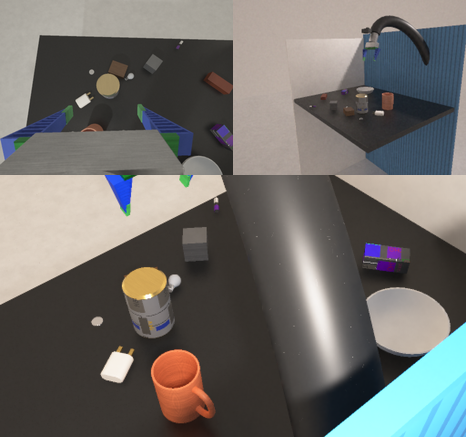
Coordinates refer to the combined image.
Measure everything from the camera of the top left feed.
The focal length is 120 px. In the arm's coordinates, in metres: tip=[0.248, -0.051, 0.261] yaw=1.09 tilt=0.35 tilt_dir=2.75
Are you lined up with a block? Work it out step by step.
Block: pixel (117, 69)
Spot straight below the gripper: (113, 107)
Gap right in the picture ≈ 0.023 m
Gap up in the picture ≈ 0.148 m
Picture right, in the arm's axes = (cos(yaw), sin(yaw)) = (cos(1.09), sin(1.09)) = (0.462, 0.887)
Picture up, in the arm's axes = (-sin(yaw), cos(yaw)) = (-0.887, 0.462)
Move = gap right * picture right + gap up * picture up = 0.023 * (0.462, 0.887) + 0.148 * (-0.887, 0.462) = (-0.121, 0.089) m
New position = tip + move = (0.248, -0.051) + (-0.121, 0.089) = (0.127, 0.038) m
Length of the move = sqrt((-0.121)^2 + 0.089^2) = 0.150 m
Lined up (within 0.02 m)? 0.150 >= 0.02, so no
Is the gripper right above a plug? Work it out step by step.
Plug: pixel (84, 100)
Spot straight below the gripper: (113, 107)
Gap right in the picture ≈ -0.110 m
Gap up in the picture ≈ 0.031 m
Picture right, in the arm's axes = (cos(yaw), sin(yaw)) = (cos(1.09), sin(1.09)) = (0.462, 0.887)
Picture up, in the arm's axes = (-sin(yaw), cos(yaw)) = (-0.887, 0.462)
Move = gap right * picture right + gap up * picture up = -0.110 * (0.462, 0.887) + 0.031 * (-0.887, 0.462) = (-0.078, -0.083) m
New position = tip + move = (0.248, -0.051) + (-0.078, -0.083) = (0.170, -0.134) m
Length of the move = sqrt((-0.078)^2 + (-0.083)^2) = 0.114 m
Lined up (within 0.02 m)? 0.114 >= 0.02, so no
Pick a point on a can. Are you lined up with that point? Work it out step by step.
Can: pixel (108, 85)
Spot straight below the gripper: (113, 107)
Gap right in the picture ≈ -0.009 m
Gap up in the picture ≈ 0.070 m
Picture right, in the arm's axes = (cos(yaw), sin(yaw)) = (cos(1.09), sin(1.09)) = (0.462, 0.887)
Picture up, in the arm's axes = (-sin(yaw), cos(yaw)) = (-0.887, 0.462)
Move = gap right * picture right + gap up * picture up = -0.009 * (0.462, 0.887) + 0.070 * (-0.887, 0.462) = (-0.066, 0.024) m
New position = tip + move = (0.248, -0.051) + (-0.066, 0.024) = (0.182, -0.027) m
Length of the move = sqrt((-0.066)^2 + 0.024^2) = 0.070 m
Lined up (within 0.02 m)? 0.070 >= 0.02, so no
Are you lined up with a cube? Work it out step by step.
Cube: pixel (152, 64)
Spot straight below the gripper: (113, 107)
Gap right in the picture ≈ 0.156 m
Gap up in the picture ≈ 0.161 m
Picture right, in the arm's axes = (cos(yaw), sin(yaw)) = (cos(1.09), sin(1.09)) = (0.462, 0.887)
Picture up, in the arm's axes = (-sin(yaw), cos(yaw)) = (-0.887, 0.462)
Move = gap right * picture right + gap up * picture up = 0.156 * (0.462, 0.887) + 0.161 * (-0.887, 0.462) = (-0.071, 0.213) m
New position = tip + move = (0.248, -0.051) + (-0.071, 0.213) = (0.177, 0.162) m
Length of the move = sqrt((-0.071)^2 + 0.213^2) = 0.225 m
Lined up (within 0.02 m)? 0.225 >= 0.02, so no
